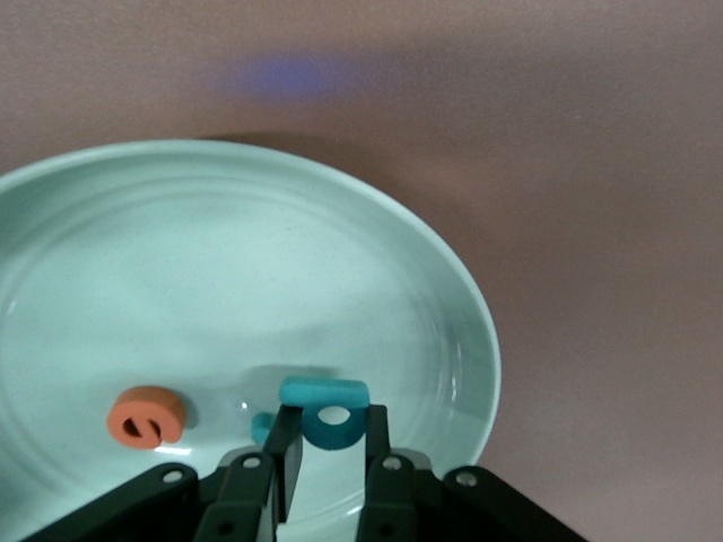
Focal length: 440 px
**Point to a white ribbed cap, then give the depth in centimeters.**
I don't see a white ribbed cap.

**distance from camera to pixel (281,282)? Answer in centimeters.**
approximately 15.2 cm

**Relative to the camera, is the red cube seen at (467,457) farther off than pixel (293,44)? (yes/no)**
This image doesn't seem to have a red cube in it.

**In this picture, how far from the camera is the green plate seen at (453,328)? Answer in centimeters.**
approximately 15.9 cm

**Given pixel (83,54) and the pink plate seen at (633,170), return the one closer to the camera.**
I can't see the pink plate here.

